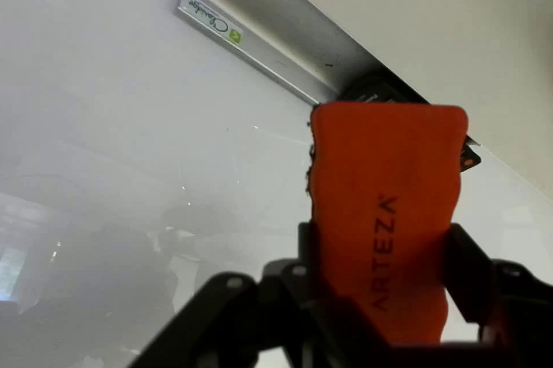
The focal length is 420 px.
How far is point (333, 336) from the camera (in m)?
0.089
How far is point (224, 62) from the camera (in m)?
0.325
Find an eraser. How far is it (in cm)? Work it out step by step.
Position in the image: (386, 218)
Edges: (312, 220), (450, 225)
Apparent span = sqrt((450 - 312)**2 + (225 - 220)**2) = 138 px
Physical span ~ 5.0 cm
Distance = focal length * physical span / apparent span = 420 * 5.0 / 138 = 15.2 cm
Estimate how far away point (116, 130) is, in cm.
27.3
